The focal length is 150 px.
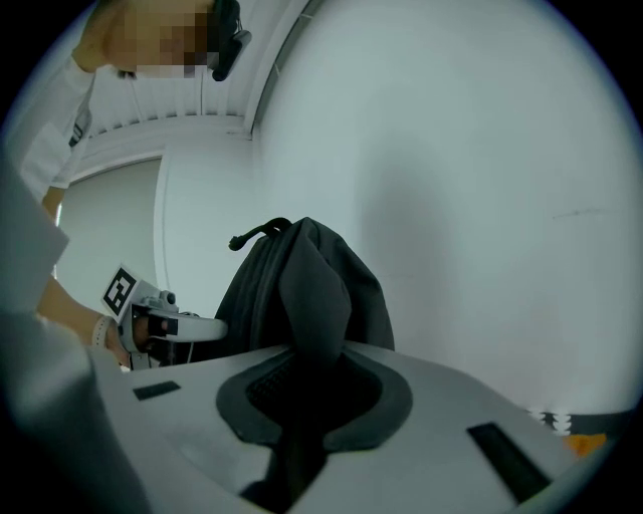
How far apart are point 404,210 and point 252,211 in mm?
1359

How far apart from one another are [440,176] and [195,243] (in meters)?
1.511

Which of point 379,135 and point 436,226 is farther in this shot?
point 379,135

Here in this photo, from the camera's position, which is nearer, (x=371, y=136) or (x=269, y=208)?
(x=371, y=136)

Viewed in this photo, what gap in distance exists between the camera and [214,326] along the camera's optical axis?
0.146 meters

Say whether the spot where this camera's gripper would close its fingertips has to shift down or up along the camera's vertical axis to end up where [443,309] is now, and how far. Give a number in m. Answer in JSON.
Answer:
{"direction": "down", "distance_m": 0.058}

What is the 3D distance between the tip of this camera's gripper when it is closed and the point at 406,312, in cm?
32.0

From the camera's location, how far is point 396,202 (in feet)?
1.081

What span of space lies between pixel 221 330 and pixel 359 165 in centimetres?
50.5

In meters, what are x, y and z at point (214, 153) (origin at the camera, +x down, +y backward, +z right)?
(-1.041, -1.160, -1.077)

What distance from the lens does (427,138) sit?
0.767 feet

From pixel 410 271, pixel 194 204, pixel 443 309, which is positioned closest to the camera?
pixel 443 309

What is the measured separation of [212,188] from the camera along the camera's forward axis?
114.6 centimetres

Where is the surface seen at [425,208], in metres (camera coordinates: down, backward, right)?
(-0.101, -0.273, 0.217)

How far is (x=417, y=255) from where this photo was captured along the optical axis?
0.300 meters

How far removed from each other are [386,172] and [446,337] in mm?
413

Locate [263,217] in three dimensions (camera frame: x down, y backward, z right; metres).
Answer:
(-0.328, -1.204, -0.485)

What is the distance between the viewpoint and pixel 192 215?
104.1cm

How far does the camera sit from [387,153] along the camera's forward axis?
0.327 m

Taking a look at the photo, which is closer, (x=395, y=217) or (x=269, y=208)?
(x=395, y=217)

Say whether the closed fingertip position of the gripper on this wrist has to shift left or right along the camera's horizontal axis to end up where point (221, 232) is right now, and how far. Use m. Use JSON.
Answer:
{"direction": "left", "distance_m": 0.857}

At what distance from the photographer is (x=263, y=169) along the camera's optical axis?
3.906 feet

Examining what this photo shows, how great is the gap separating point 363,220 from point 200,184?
1.502 meters

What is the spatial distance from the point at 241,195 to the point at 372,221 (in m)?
1.357

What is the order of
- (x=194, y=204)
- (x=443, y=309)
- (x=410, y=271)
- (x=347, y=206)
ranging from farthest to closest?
1. (x=194, y=204)
2. (x=347, y=206)
3. (x=410, y=271)
4. (x=443, y=309)

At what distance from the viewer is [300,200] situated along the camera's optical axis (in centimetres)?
71.7

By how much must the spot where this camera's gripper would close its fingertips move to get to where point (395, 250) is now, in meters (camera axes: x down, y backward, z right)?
(-0.067, -0.240, 0.186)
